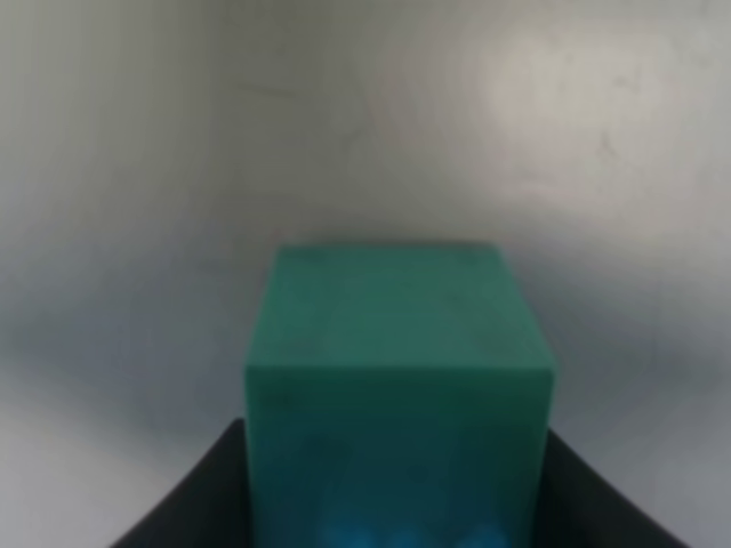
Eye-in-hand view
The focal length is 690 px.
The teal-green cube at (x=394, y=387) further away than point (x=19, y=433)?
no
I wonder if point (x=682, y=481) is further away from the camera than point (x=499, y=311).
yes
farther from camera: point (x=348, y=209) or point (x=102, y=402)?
point (x=102, y=402)
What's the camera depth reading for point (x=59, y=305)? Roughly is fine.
139 mm
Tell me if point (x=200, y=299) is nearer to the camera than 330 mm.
yes
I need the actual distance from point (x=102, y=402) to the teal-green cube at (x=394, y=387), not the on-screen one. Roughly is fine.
83 mm
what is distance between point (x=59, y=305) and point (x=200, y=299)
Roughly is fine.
28 mm
